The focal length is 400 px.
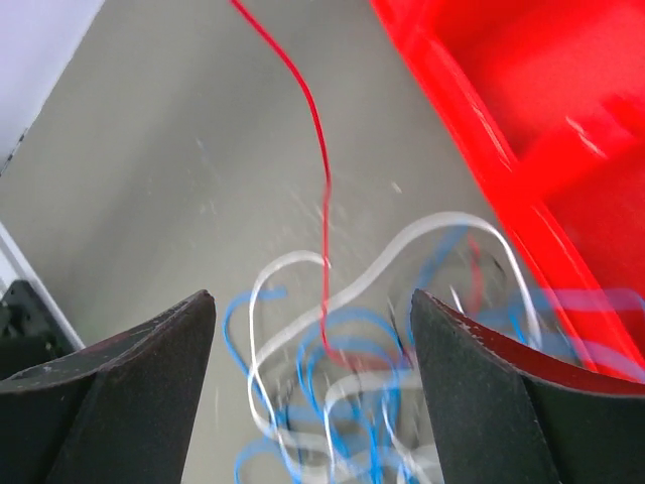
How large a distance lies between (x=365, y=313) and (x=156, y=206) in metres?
0.217

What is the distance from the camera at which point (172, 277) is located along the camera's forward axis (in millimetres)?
339

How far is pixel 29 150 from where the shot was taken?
449 millimetres

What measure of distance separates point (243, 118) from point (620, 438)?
329 millimetres

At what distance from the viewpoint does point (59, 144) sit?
0.428 meters

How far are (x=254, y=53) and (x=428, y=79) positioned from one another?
0.560 ft

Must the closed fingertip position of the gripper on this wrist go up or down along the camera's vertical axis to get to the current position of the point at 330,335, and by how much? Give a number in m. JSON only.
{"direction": "down", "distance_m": 0.043}

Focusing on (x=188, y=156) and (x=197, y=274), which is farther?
(x=188, y=156)

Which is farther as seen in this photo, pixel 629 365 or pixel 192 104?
pixel 192 104

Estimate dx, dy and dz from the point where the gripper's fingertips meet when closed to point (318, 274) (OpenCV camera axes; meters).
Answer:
(0.001, 0.001, 0.137)

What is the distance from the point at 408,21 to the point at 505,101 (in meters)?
0.079

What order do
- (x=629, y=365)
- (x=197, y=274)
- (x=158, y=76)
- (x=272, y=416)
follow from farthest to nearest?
(x=158, y=76), (x=197, y=274), (x=272, y=416), (x=629, y=365)

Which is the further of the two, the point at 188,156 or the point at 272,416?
the point at 188,156

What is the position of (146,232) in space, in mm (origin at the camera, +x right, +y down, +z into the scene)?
(-160, -12, 359)

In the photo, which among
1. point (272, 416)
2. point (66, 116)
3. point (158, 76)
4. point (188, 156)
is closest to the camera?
point (272, 416)

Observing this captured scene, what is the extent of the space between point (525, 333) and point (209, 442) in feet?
0.794

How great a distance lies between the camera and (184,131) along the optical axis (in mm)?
357

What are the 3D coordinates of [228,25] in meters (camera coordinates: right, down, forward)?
(-0.085, -0.199, 0.355)

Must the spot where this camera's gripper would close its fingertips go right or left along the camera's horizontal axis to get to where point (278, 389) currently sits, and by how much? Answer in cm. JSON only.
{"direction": "left", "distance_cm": 2.8}

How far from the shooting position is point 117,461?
7.6 cm

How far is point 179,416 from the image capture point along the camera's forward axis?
11.0cm

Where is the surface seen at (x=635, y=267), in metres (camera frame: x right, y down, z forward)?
(0.169, 0.012, 0.211)

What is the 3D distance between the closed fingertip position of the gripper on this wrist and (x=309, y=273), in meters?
0.140

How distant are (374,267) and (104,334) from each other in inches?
10.36

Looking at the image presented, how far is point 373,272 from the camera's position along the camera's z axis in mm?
271

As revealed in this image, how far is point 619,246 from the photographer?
215 millimetres

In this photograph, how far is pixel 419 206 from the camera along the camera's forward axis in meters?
0.265
